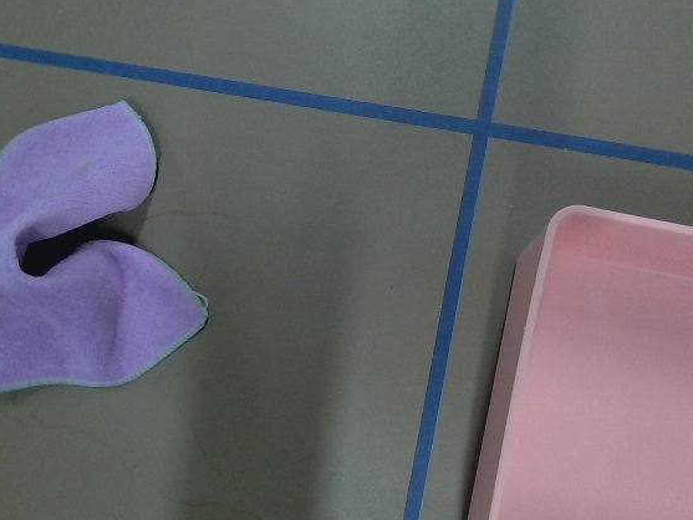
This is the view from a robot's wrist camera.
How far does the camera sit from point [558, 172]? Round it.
About 39 centimeters.
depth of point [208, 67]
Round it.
About 41 centimeters.
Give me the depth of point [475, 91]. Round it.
About 40 centimeters.
